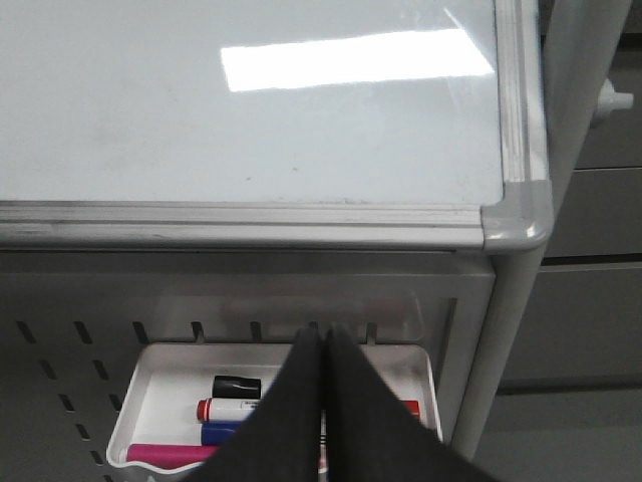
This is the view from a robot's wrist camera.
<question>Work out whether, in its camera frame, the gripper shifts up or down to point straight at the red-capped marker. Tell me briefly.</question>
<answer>In the picture, down.</answer>
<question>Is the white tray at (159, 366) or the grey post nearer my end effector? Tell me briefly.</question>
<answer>Closer one's the grey post.</answer>
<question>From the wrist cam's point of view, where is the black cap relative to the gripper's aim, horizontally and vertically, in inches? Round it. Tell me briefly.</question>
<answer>Move 2 in to the left and 6 in down.</answer>
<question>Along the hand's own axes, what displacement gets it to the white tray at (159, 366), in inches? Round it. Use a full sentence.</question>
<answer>Go 4 in to the left, 5 in down and 8 in forward.</answer>
